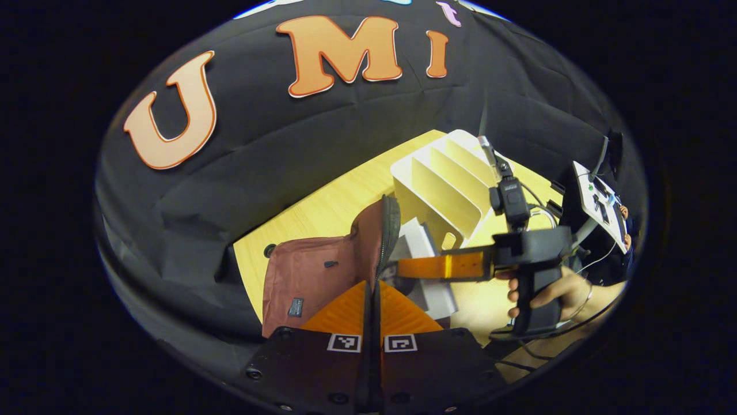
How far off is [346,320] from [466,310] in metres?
0.393

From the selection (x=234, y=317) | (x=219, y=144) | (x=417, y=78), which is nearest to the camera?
(x=219, y=144)

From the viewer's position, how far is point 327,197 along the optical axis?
649 millimetres

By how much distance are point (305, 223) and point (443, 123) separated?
906 mm

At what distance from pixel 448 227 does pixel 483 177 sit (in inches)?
10.16

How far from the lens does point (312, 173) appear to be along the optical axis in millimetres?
591

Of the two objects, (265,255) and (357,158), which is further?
(357,158)

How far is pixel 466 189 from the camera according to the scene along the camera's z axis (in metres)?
0.456

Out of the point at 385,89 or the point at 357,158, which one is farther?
the point at 357,158

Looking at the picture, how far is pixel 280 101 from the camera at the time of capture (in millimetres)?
324

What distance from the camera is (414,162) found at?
1.457 ft

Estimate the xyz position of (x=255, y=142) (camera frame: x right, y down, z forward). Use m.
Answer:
(-0.281, -0.192, 0.369)

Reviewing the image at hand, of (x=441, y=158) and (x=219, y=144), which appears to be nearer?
(x=219, y=144)

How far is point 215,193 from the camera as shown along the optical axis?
1.233 ft

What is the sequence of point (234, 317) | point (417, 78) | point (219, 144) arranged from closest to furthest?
point (219, 144), point (234, 317), point (417, 78)

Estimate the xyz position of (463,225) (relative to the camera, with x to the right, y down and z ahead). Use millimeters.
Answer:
(252, 44, 438)

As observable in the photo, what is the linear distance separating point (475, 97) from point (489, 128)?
0.876ft

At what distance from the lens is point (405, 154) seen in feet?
2.454

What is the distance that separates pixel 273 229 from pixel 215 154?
1.183ft

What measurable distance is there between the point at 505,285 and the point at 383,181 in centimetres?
55.7

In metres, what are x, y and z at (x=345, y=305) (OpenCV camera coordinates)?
(-0.015, 0.072, 0.107)

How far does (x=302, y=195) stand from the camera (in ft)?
2.092

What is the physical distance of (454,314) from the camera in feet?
1.074
